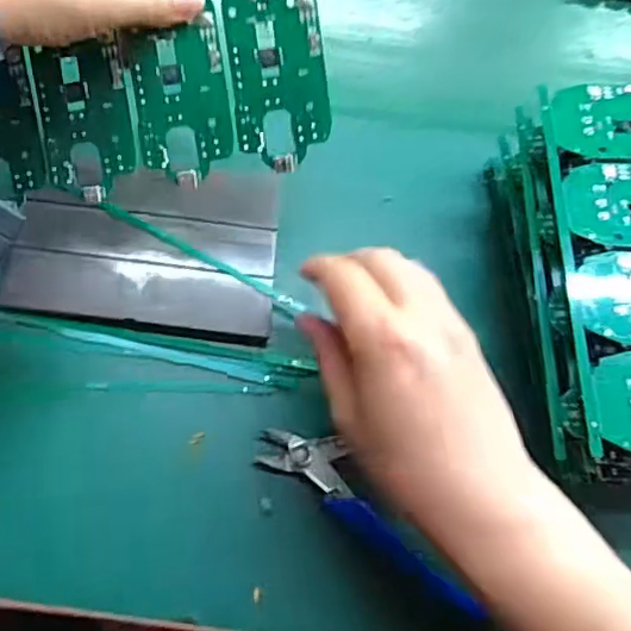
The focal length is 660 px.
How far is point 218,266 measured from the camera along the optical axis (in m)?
0.37

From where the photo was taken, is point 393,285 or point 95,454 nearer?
point 393,285

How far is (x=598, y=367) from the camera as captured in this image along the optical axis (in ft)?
1.09

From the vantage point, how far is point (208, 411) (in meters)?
0.36

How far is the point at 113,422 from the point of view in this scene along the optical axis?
13.58 inches

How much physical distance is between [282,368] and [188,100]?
152 millimetres

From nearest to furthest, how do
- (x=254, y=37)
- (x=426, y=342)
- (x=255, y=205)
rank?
(x=426, y=342)
(x=254, y=37)
(x=255, y=205)

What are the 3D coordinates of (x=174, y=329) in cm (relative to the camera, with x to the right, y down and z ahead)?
(-8.0, 0.6, 36.0)

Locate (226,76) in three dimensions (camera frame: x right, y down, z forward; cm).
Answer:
(-4.4, -11.6, 30.8)

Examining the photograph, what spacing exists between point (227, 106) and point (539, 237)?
0.575 ft

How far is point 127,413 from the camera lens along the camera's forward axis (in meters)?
0.35

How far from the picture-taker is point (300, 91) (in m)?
0.32

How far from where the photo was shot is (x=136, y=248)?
36.7 centimetres

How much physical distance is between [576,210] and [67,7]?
0.847ft

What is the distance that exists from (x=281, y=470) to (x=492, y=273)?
0.577ft

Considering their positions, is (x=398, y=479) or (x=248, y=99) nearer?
(x=398, y=479)

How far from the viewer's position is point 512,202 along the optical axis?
398 mm

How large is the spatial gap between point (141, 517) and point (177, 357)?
83mm

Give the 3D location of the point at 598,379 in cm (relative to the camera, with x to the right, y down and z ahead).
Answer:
(11.9, 2.5, 32.8)

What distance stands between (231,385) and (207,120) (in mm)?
141

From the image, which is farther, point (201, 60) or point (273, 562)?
point (273, 562)

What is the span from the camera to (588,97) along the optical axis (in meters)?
0.37

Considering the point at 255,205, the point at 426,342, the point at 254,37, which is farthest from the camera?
the point at 255,205
